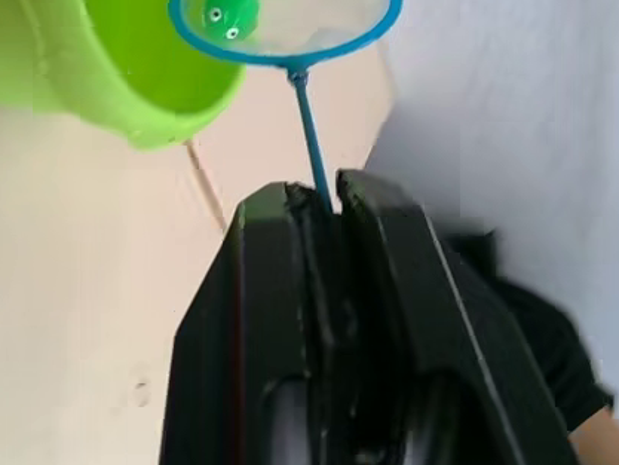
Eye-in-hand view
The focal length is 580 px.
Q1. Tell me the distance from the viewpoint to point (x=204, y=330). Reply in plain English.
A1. 6.5 centimeters from the camera.

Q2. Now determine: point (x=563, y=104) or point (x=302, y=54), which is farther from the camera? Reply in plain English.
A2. Point (x=563, y=104) is deeper.

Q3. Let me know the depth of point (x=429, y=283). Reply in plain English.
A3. I'd say 6.5 centimeters.

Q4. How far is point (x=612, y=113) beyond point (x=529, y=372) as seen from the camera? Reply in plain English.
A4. About 60.5 centimeters.

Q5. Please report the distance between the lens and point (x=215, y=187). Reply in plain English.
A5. Point (x=215, y=187) sits about 37.2 centimeters away.

